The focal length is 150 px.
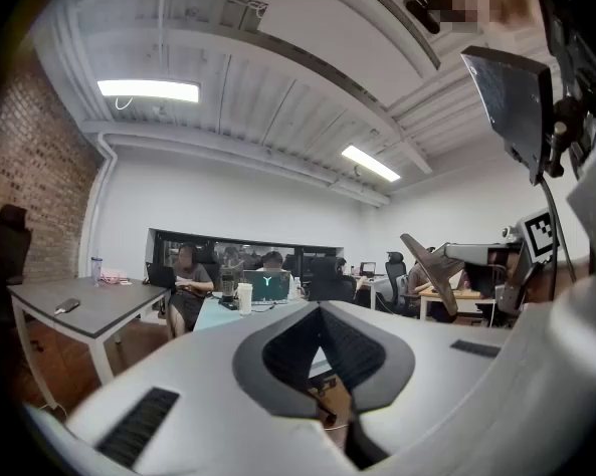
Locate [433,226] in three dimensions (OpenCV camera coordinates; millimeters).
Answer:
(2479, -177, 2173)

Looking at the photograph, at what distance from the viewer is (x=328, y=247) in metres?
3.054

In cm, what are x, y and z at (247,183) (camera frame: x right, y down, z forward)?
(-83.7, -89.4, 235.2)

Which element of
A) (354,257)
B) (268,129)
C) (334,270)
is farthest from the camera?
(354,257)

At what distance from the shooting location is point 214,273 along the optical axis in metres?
1.867

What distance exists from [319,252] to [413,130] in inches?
104.72

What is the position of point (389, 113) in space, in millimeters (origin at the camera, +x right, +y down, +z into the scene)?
(1118, -1537, 1335)

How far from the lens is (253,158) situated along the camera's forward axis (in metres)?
1.783

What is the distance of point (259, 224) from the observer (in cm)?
243.4

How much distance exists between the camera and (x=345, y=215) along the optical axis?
3.282 meters

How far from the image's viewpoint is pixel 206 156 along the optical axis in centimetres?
167.4

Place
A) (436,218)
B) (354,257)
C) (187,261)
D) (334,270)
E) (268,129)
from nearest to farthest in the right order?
(334,270) < (187,261) < (268,129) < (436,218) < (354,257)

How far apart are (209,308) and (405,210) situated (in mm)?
3449

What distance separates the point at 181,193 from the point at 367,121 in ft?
8.618

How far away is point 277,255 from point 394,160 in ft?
8.394

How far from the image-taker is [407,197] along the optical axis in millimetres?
2622

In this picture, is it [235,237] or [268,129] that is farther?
[235,237]

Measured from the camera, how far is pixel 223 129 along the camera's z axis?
69.12 inches

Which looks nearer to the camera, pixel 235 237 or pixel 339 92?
pixel 339 92

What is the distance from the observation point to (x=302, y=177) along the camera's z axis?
7.458 ft

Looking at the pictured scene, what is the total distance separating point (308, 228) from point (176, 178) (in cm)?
234.2

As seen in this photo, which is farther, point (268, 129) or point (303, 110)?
point (268, 129)

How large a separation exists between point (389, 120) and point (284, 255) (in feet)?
8.558
